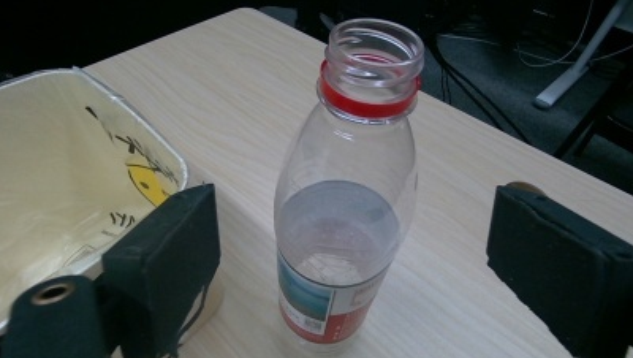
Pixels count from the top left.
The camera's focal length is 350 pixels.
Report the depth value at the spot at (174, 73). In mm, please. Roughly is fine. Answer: I'd say 479 millimeters.
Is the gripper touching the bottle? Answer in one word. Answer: No
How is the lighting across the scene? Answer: The tabletop is fairly well lit, while the background is dark.
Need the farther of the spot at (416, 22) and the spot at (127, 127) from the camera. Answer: That would be the spot at (416, 22).
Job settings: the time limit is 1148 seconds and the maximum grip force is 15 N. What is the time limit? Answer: The time limit is 1148 seconds.
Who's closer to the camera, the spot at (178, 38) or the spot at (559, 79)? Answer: The spot at (178, 38).
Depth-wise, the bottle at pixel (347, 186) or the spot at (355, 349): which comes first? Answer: the bottle at pixel (347, 186)
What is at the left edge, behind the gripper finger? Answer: It is an open, pale bin with a yellow cartoon drawing on it.
